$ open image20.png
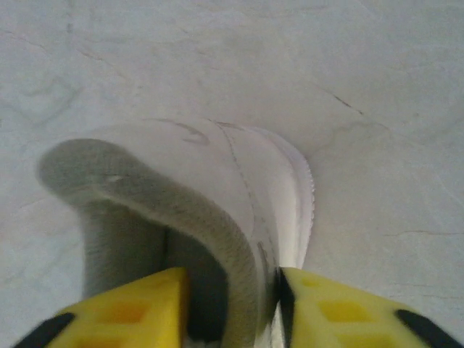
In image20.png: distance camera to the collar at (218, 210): 2.8 inches
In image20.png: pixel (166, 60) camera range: 7.4 inches
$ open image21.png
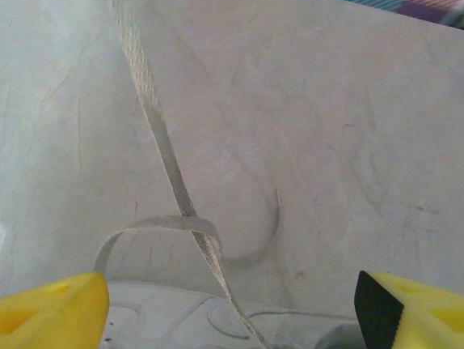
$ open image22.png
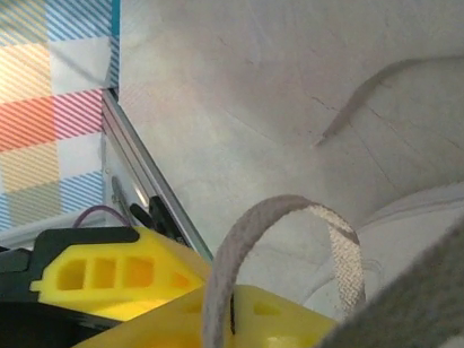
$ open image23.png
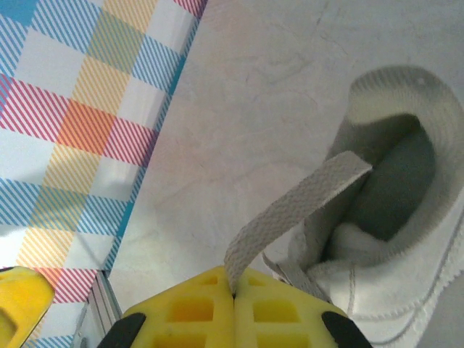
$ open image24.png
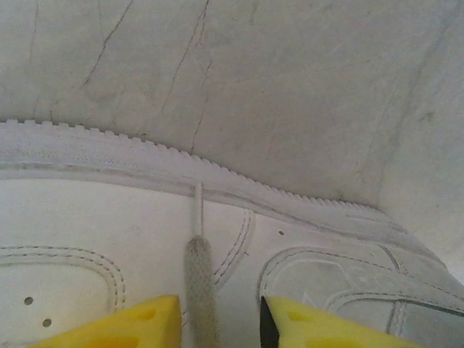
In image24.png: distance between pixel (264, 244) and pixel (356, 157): 3.4 inches
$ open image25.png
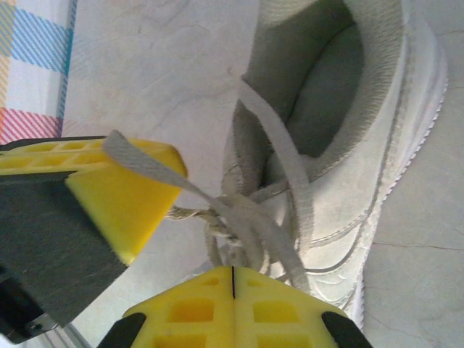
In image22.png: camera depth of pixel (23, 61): 22.7 inches
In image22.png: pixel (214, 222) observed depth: 17.0 inches
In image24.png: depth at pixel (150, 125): 5.0 inches
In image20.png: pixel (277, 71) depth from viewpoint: 6.4 inches
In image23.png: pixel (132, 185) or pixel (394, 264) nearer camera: pixel (394, 264)
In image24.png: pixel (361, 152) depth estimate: 6.9 inches
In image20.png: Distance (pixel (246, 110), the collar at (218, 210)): 4.3 inches
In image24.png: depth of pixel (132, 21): 4.2 inches
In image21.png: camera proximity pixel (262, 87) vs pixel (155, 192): pixel (155, 192)
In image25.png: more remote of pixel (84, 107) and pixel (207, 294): pixel (84, 107)
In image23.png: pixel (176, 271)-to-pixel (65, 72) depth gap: 3.9 inches
